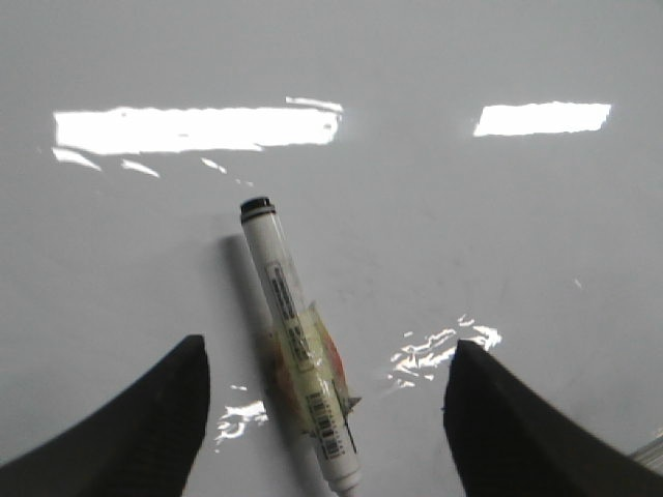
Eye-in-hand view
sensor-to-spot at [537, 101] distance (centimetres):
34.2
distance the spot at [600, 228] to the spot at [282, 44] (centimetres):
23.2
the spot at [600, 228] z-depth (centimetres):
33.4
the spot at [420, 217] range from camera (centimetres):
26.5
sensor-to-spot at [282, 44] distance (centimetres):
25.5
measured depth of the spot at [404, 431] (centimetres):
22.6
